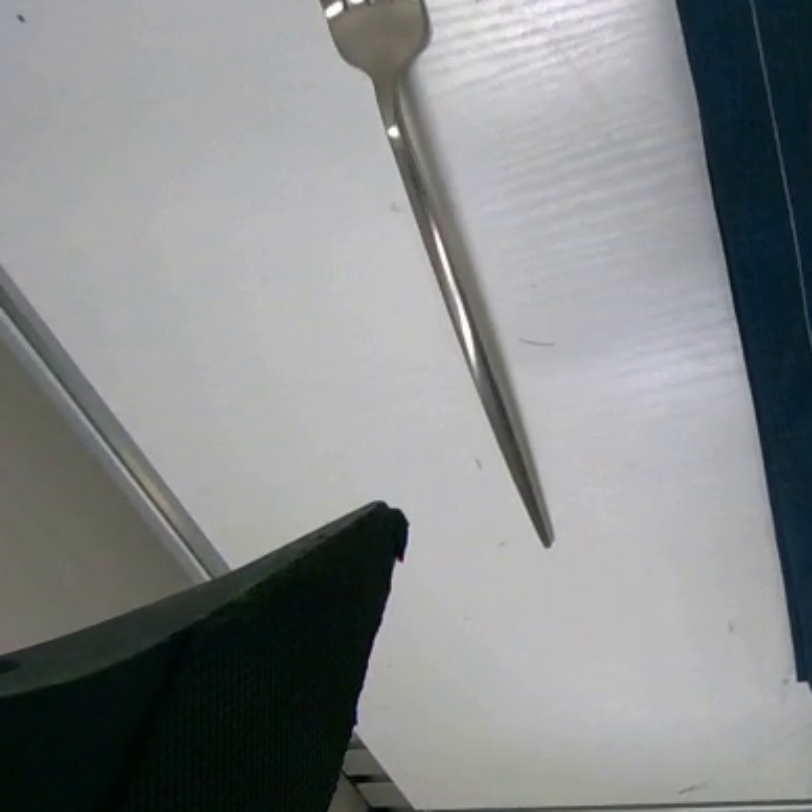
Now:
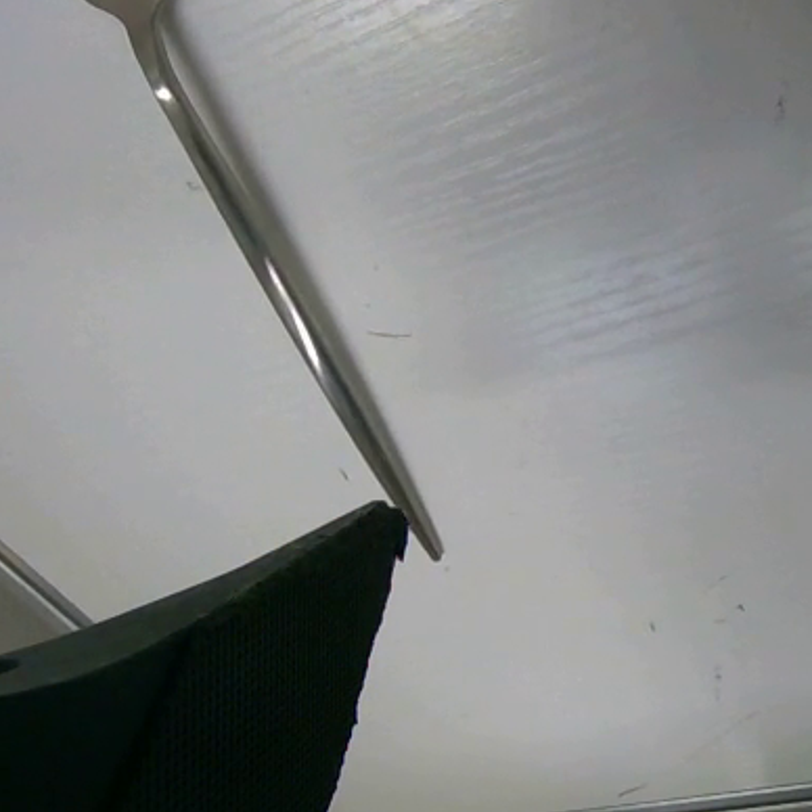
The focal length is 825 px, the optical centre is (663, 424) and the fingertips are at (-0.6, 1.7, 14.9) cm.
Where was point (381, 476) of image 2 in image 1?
[513, 466]
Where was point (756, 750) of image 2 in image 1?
[807, 762]
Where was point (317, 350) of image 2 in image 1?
[475, 350]
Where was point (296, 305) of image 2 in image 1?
[466, 311]
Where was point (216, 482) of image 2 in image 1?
[367, 460]
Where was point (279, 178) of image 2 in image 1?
[470, 206]
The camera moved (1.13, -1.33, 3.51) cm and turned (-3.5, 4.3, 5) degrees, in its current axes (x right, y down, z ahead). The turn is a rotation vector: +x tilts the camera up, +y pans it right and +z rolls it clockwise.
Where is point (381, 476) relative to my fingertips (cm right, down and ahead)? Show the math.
Same point in image 1: (513, 466)
Lens distortion: small
Corrected for the turn = (513, 466) rotated by (3.5, -4.3, -5) degrees = (451, 432)
Parallax in x = 451 - 381 = 70 px
Pixels from centre = 451 - 663 = -212 px
Depth = (focal length * move right - pixels from centre * move ahead) / parallax = (825 * 1.13 - (-212) * 3.51) / 70 = (932.25 - (-744.12)) / 70 = 1676.37 / 70 = 23.9 cm
Right of the camera = (x - centre x) * depth / focal length = (381 - 663) * 23.9 / 825 = -8.2 cm
Down from the camera = (y - centre y) * depth / focal length = (476 - 424) * 23.9 / 825 = 1.5 cm
From the fingertips = (right, down, depth) - fingertips = (-8.2, 1.5, 23.9) - (-0.6, 1.7, 14.9) = (-7.6, -0.2, 9.0) cm
Is that point where the fingertips would close? no
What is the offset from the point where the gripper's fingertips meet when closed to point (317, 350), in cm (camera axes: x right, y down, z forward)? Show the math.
Same point in image 1: (475, 350)
Lens distortion: small
Corrected for the turn = (475, 350) rotated by (3.5, -4.3, -5) degrees = (399, 317)
Parallax in x = 399 - 317 = 82 px
Pixels from centre = 399 - 663 = -264 px
Depth = (focal length * move right - pixels from centre * move ahead) / parallax = (825 * 1.13 - (-264) * 3.51) / 82 = (932.25 - (-926.64)) / 82 = 1858.89 / 82 = 22.7 cm
Right of the camera = (x - centre x) * depth / focal length = (317 - 663) * 22.7 / 825 = -9.5 cm
Down from the camera = (y - centre y) * depth / focal length = (350 - 424) * 22.7 / 825 = -2.0 cm
From the fingertips = (right, down, depth) - fingertips = (-9.5, -2.0, 22.7) - (-0.6, 1.7, 14.9) = (-8.9, -3.7, 7.8) cm
Is that point where the fingertips would close? no
